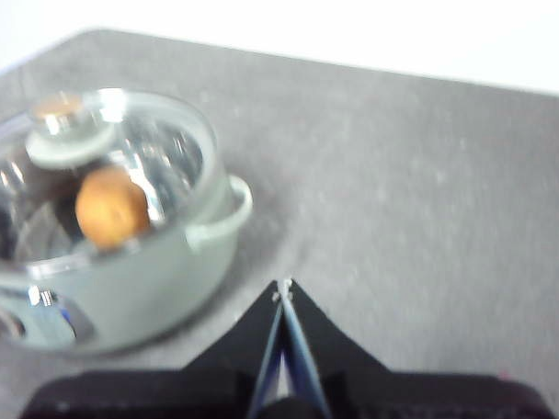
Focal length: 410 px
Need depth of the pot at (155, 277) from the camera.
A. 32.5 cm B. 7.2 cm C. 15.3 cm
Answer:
A
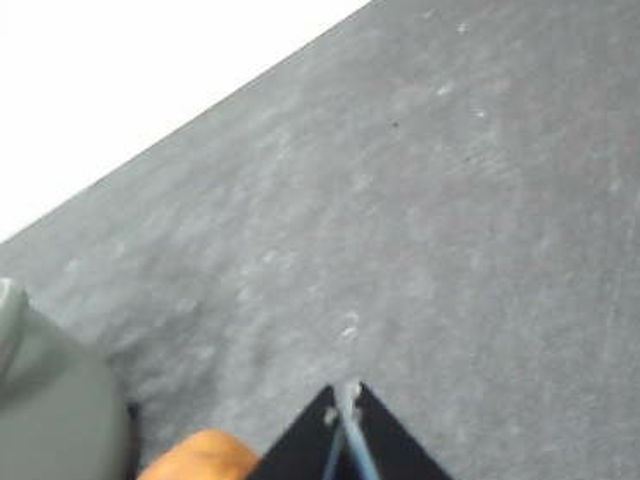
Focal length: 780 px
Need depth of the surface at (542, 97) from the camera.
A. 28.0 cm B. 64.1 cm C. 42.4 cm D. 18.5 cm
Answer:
C
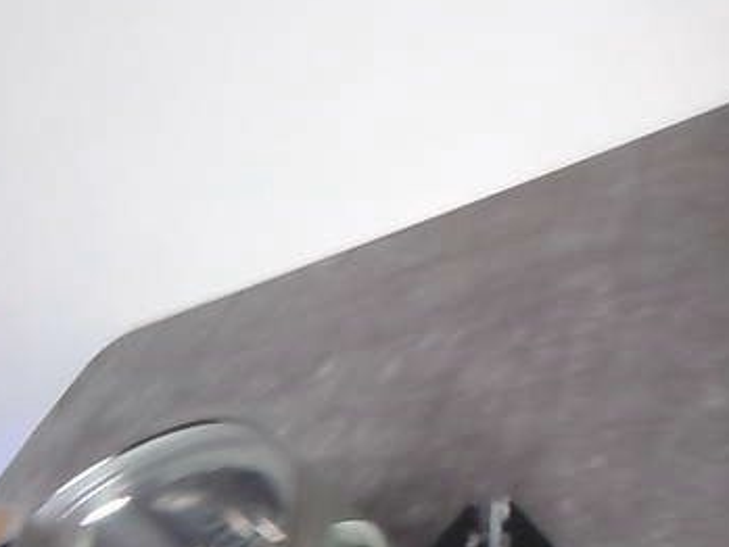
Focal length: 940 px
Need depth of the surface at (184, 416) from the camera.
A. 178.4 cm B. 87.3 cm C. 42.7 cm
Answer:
B
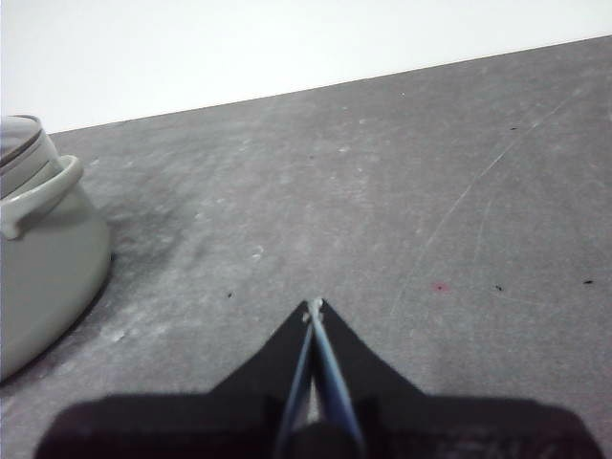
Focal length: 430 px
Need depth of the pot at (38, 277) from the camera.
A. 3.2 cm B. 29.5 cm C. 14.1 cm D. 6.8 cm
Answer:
B
